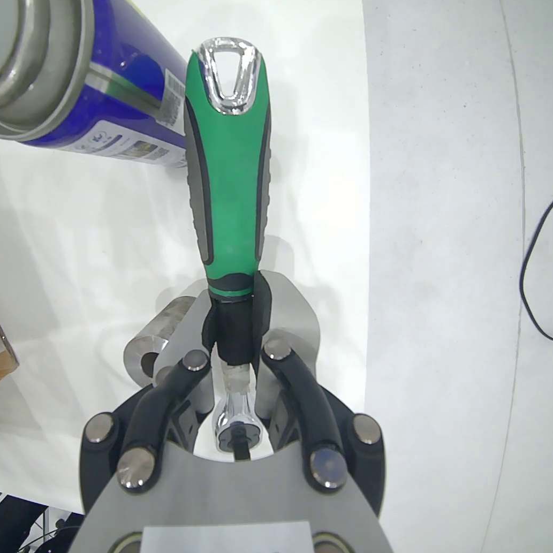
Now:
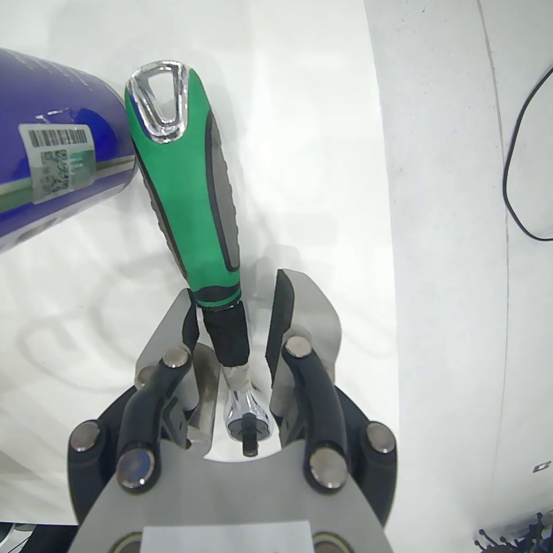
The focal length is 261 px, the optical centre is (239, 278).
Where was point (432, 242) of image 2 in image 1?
[441, 318]
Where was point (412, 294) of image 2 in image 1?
[414, 367]
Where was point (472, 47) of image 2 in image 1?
[506, 145]
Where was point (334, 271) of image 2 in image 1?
[320, 273]
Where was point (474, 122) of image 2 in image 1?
[498, 212]
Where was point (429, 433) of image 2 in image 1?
[407, 530]
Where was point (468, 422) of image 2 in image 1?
[450, 526]
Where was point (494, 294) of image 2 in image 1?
[499, 388]
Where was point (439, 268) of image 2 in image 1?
[446, 347]
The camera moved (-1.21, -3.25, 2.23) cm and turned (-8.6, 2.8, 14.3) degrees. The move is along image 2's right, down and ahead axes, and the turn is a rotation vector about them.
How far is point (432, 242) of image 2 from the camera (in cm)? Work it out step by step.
Same point in image 1: (441, 318)
Lens distortion: too large to triangulate
Depth ≈ 68.2 cm
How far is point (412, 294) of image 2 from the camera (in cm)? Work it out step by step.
Same point in image 1: (414, 367)
Lens distortion: too large to triangulate
Depth ≈ 76.6 cm
